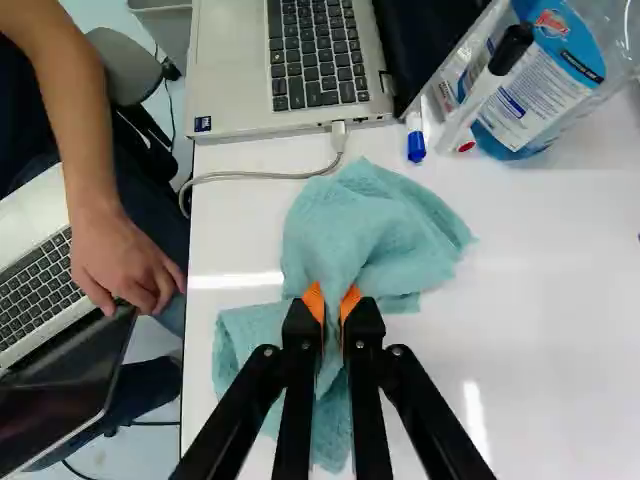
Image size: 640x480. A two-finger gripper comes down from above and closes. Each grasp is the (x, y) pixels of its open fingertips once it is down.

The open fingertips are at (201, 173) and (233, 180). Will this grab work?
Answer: No

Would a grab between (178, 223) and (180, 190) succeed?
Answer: No

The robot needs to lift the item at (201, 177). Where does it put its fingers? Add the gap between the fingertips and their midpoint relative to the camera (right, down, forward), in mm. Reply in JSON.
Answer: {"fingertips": [[230, 160], [236, 191]], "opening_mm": 36, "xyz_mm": [-98, -75, 245]}

